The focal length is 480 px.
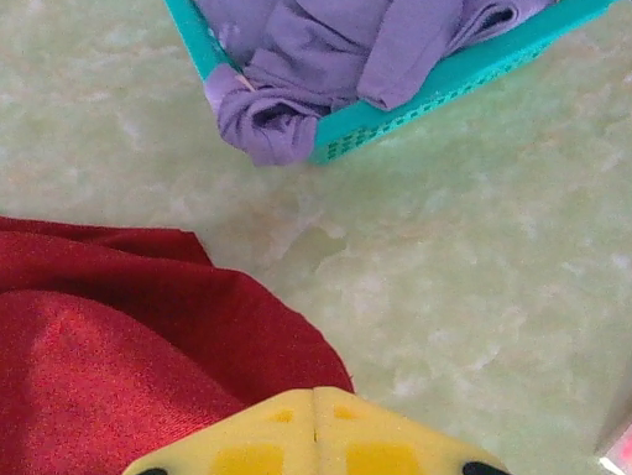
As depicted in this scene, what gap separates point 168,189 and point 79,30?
0.612 ft

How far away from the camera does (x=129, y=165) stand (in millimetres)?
369

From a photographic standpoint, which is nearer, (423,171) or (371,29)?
(371,29)

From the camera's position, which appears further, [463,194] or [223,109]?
[463,194]

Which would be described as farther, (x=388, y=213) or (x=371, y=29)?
(x=388, y=213)

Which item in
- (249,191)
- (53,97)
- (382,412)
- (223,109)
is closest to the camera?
(382,412)

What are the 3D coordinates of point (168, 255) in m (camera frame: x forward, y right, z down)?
(0.332, -0.102, 0.012)

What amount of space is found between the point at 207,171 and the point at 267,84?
11.4cm

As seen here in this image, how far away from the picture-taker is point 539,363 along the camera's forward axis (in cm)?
29.6

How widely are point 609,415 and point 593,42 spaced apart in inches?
10.20

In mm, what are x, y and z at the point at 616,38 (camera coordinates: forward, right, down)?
(352, 221, -146)

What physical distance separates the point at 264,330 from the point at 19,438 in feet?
0.537

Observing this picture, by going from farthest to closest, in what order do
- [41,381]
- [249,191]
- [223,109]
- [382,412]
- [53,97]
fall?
[53,97], [249,191], [41,381], [223,109], [382,412]

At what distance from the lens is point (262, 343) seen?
1.000 ft

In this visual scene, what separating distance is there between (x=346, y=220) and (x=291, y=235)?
0.040 m

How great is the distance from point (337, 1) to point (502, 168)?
162 mm

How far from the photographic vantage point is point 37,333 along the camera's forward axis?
303mm

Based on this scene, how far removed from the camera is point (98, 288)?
1.048 ft

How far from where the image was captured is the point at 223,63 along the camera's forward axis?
0.259m

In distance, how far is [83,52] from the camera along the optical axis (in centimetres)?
40.7

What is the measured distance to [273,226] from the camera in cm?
34.1

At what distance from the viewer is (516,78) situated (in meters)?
0.352

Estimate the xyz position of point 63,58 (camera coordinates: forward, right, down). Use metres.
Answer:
(0.407, -0.220, -0.156)
